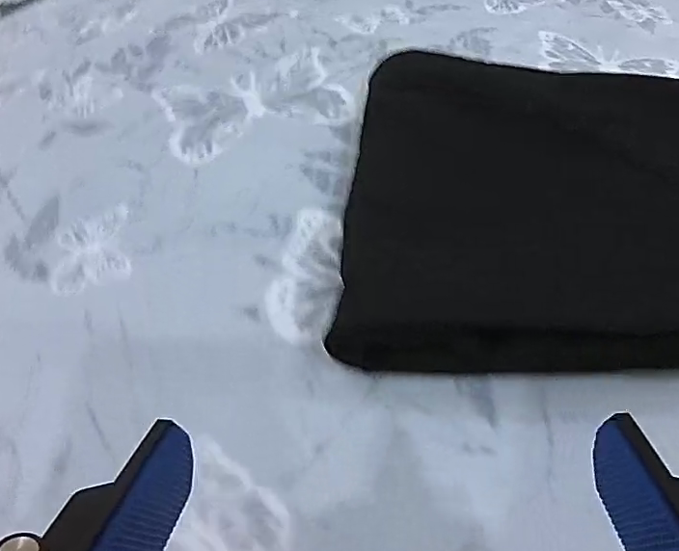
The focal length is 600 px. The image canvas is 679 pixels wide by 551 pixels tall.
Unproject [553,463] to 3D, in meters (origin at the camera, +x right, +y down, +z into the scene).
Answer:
(0.082, 0.074, 0.213)

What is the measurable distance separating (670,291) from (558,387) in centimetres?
6.3

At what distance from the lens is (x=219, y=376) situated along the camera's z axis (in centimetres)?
25.9

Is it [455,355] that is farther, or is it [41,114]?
[41,114]

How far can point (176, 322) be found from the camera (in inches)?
11.13

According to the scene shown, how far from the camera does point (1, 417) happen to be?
0.250m

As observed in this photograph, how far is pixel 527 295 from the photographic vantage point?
0.763 feet

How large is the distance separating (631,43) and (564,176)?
0.278 m

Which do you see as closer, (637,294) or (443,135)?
(637,294)

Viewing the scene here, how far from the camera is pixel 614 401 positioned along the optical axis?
0.228 m

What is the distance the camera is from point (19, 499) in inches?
8.65

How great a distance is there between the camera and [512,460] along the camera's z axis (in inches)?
8.53

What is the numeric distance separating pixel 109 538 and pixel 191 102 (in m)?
0.403

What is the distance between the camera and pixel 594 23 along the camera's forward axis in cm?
49.7

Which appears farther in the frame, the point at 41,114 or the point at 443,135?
the point at 41,114

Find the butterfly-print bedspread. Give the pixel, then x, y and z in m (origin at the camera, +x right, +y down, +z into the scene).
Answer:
[7,250], at (-0.210, -0.015, 0.335)

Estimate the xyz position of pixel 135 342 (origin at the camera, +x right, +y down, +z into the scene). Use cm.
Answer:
(-9.9, 3.2, 27.6)

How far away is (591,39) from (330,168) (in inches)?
11.63
